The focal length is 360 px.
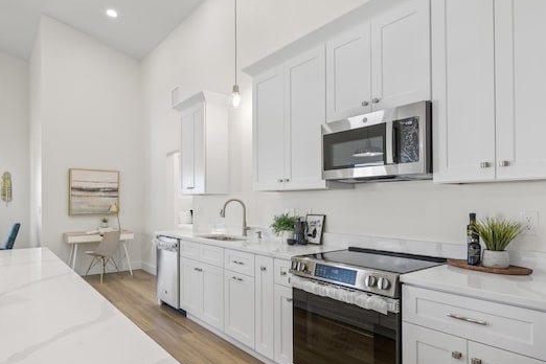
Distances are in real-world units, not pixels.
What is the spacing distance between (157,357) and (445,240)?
2090 mm

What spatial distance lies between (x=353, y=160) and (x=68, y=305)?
1.93 m

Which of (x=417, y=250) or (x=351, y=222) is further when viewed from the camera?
(x=351, y=222)

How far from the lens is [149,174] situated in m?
6.77

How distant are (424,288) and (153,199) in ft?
18.6

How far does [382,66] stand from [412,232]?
1.16 meters

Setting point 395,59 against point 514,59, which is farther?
point 395,59

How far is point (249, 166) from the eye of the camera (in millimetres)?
4147

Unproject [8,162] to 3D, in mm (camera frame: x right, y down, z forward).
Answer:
(-5485, -399, 7186)

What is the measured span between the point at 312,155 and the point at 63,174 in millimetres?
5123

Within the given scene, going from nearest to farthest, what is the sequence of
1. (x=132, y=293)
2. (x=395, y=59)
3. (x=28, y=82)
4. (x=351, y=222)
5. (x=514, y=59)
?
(x=514, y=59), (x=395, y=59), (x=351, y=222), (x=132, y=293), (x=28, y=82)

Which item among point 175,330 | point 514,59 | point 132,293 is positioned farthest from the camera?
point 132,293

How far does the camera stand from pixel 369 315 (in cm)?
194

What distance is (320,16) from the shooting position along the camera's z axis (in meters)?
3.39

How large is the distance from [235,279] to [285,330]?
712 millimetres

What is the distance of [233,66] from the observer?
4501mm

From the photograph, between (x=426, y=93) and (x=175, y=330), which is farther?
(x=175, y=330)

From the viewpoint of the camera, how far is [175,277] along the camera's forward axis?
4080 millimetres

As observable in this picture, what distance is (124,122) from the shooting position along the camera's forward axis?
6904 millimetres

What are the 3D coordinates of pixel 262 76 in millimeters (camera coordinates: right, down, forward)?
(-108, -991, 3410)

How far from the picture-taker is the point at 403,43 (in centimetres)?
228

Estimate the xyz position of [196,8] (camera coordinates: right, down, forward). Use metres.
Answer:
(-1.16, -2.59, 5.41)

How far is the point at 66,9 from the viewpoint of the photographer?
5.76 m
